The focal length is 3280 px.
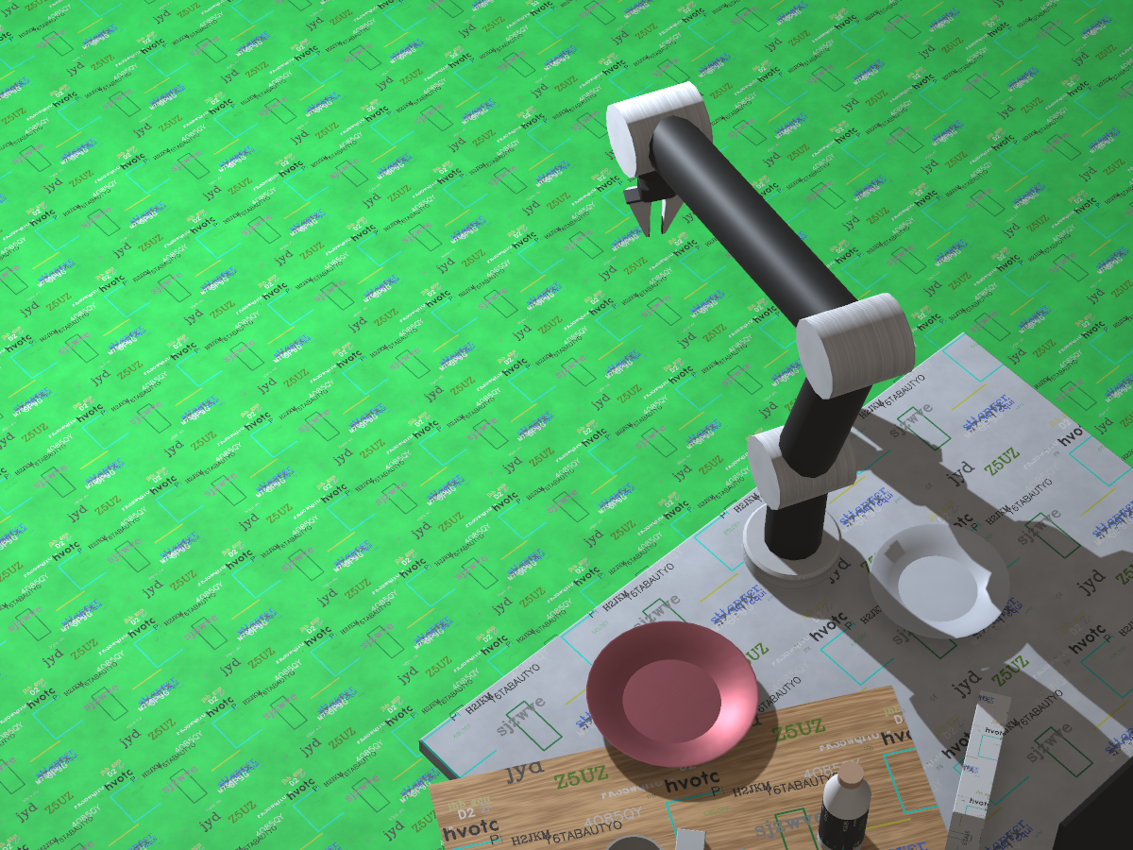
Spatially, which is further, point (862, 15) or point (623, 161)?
point (862, 15)

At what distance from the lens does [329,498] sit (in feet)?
17.440

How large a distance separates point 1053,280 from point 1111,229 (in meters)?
0.161

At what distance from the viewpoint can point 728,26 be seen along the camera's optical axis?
596.6 cm

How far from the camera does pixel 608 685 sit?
4.086 metres

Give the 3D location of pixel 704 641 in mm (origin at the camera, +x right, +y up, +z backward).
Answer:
(174, -272, -4121)

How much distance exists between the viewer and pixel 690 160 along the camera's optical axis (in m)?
4.015

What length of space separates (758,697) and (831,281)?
1.881 ft

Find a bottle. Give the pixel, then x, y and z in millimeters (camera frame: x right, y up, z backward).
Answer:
(844,809), at (328, -454, -3870)

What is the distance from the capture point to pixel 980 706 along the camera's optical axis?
3.974 m

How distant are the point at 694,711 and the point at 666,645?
0.326ft

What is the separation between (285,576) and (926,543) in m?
1.353

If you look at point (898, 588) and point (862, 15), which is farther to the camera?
point (862, 15)

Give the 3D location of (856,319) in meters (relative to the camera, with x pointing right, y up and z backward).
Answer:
(0.329, 0.119, -3.719)

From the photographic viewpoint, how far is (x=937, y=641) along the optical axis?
414.7cm

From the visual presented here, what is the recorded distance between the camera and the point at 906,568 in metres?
4.210

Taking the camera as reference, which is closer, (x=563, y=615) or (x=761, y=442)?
(x=761, y=442)

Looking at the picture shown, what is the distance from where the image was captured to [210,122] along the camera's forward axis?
5.806 metres
